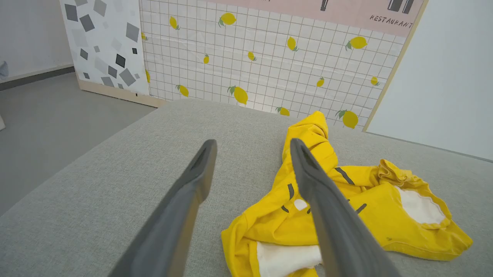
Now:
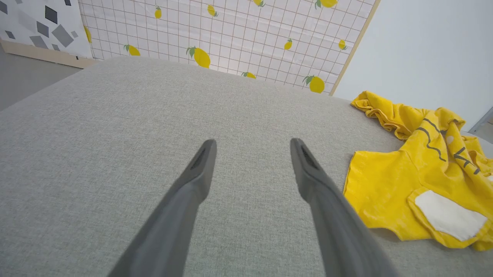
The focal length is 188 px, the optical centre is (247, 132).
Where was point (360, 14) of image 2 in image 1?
[391, 52]
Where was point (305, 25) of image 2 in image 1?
[336, 64]
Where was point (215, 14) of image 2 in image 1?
[254, 59]
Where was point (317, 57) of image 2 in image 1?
[349, 93]
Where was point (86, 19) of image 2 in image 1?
[147, 64]
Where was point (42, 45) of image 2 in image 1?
[110, 84]
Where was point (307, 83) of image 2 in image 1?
[340, 117]
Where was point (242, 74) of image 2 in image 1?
[276, 108]
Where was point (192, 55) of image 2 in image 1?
[232, 93]
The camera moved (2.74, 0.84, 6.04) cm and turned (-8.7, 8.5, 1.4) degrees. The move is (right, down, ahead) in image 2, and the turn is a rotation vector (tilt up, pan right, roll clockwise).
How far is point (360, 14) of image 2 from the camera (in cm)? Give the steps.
Match in image 1: (391, 52)
Lens distortion: small
Corrected for the turn = (391, 52) rotated by (8.7, -8.5, -1.4) degrees = (358, 22)
Shift in y = 22 - 14 = 8 px, too small to triangulate
Depth by eye ~ 74.7 cm
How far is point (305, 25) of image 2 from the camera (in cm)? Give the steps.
Match in image 1: (336, 64)
Lens distortion: small
Corrected for the turn = (336, 64) rotated by (8.7, -8.5, -1.4) degrees = (307, 33)
Shift in y = 33 - 25 = 8 px, too small to triangulate
Depth by eye ~ 78.4 cm
